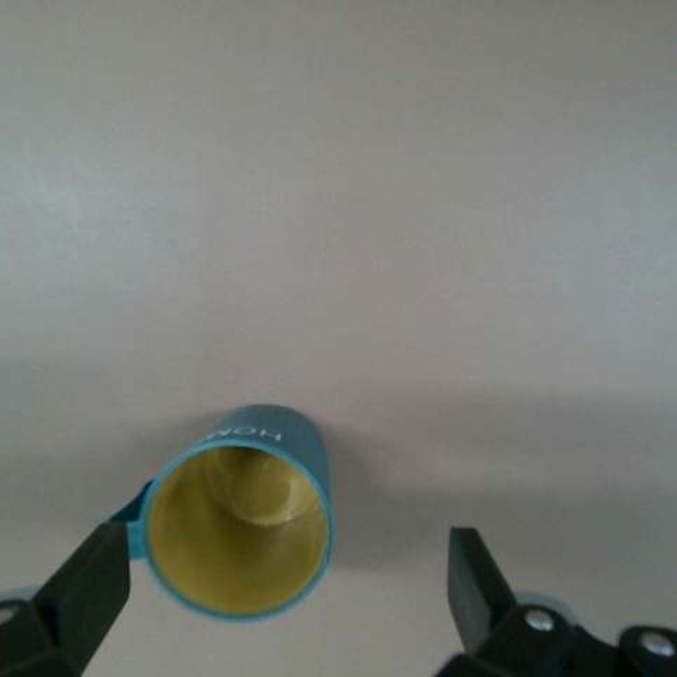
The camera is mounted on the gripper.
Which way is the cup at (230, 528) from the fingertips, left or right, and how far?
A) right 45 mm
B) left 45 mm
B)
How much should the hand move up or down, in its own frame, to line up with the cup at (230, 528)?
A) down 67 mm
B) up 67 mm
A)
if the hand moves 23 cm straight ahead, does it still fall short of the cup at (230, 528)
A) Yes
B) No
B)
